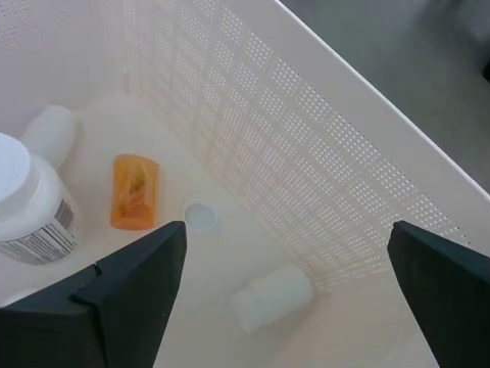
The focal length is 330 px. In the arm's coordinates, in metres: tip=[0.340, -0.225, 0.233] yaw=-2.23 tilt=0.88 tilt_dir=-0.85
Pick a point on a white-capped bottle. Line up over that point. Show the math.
White-capped bottle: pixel (4, 194)
Going straight down, the gripper lands at: (221, 319)
Gap right in the image ≈ -0.138 m
Gap up in the image ≈ 0.045 m
Image right, in the arm's axes = (cos(yaw), sin(yaw)) = (cos(-2.23), sin(-2.23)) = (-0.612, -0.790)
Image up, in the arm's axes = (-sin(yaw), cos(yaw)) = (0.790, -0.612)
Move = gap right × image right + gap up × image up = -0.138 × (-0.612, -0.790) + 0.045 × (0.790, -0.612) = (0.120, 0.081) m
Target = tip + move = (0.340, -0.225) + (0.120, 0.081) = (0.460, -0.144) m
Length of the move = √(0.120² + 0.081²) = 0.145 m
Lined up before the move (within 0.02 m)? 0.145 ≥ 0.02, so no
